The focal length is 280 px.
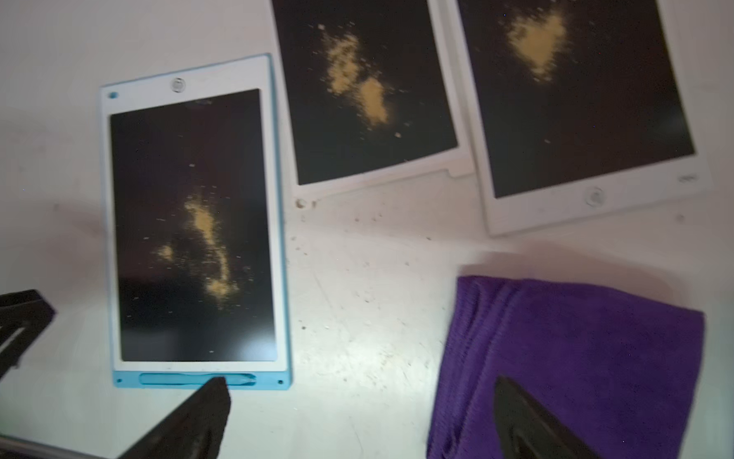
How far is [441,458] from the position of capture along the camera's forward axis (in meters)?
0.203

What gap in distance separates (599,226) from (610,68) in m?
0.117

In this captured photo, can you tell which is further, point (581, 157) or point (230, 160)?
point (230, 160)

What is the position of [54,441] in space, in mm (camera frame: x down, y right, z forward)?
(204, -323, 282)

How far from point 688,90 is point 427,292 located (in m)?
0.247

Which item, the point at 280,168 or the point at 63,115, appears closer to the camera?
the point at 280,168

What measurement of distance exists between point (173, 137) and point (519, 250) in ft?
1.100

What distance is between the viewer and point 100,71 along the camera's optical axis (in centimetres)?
28.9

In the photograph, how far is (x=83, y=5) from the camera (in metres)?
0.296

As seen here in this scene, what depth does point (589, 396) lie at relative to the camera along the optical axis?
181 millimetres

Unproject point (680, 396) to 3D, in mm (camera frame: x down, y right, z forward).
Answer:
(98, 198, 174)

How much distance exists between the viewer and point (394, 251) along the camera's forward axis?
241mm

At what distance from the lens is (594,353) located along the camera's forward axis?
18.1cm

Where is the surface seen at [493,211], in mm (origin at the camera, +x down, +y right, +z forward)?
(-14, 105, 231)

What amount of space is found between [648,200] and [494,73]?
5.95 inches

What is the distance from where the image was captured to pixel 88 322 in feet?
0.924

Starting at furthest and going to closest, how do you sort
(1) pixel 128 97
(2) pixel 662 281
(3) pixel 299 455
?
(1) pixel 128 97 > (3) pixel 299 455 > (2) pixel 662 281

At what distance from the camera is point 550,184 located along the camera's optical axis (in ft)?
0.741

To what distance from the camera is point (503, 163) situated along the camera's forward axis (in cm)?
23.1

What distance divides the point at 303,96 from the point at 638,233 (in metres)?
0.298

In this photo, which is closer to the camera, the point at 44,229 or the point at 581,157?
the point at 581,157

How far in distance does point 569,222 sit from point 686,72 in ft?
0.445

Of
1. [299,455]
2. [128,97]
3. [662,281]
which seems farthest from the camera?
[128,97]
